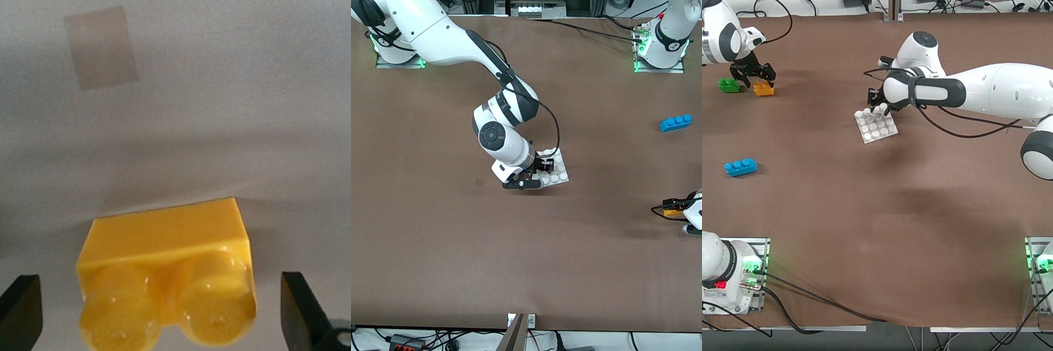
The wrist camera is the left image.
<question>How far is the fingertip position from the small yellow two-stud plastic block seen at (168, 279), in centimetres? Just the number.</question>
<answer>1.5</answer>
